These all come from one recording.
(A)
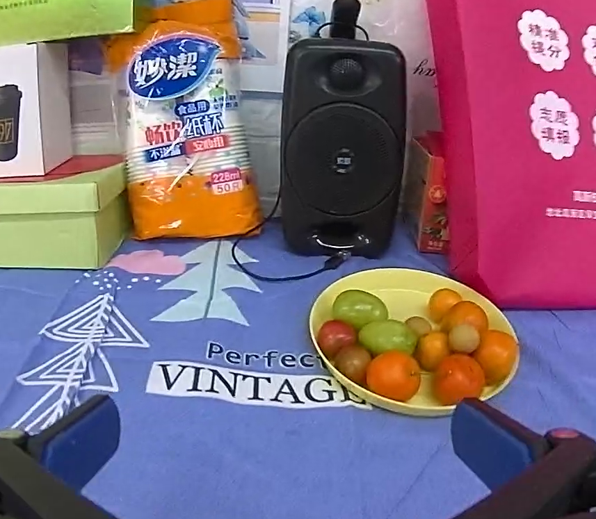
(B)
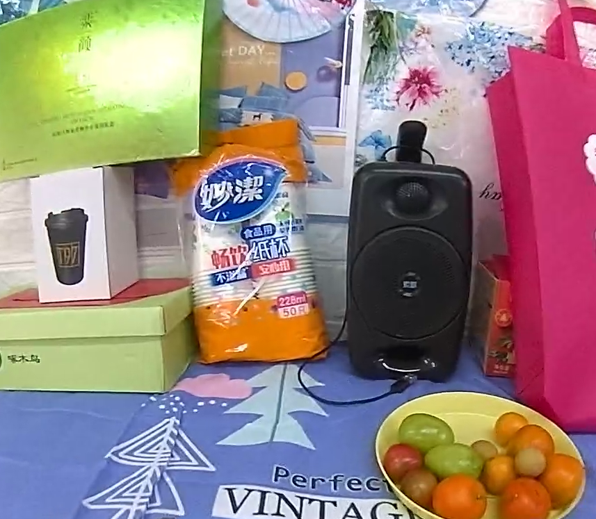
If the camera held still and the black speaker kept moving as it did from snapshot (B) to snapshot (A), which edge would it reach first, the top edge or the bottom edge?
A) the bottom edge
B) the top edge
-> B
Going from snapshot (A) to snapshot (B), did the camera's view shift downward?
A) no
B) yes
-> A
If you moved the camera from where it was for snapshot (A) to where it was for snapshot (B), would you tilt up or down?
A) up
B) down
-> A
